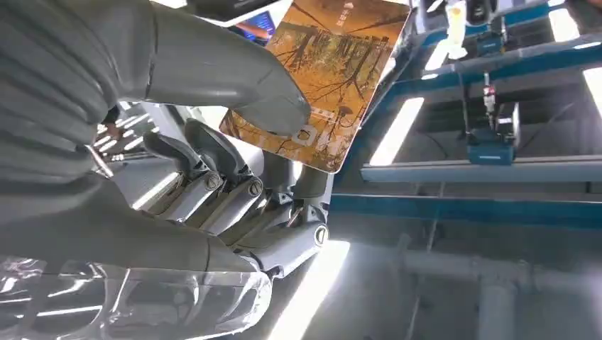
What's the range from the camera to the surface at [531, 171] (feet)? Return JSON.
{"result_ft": 6.7}
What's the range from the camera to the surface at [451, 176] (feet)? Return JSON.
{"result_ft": 7.8}
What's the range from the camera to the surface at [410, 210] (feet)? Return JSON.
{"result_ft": 7.5}
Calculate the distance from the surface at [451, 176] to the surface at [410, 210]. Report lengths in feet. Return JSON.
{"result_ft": 1.4}
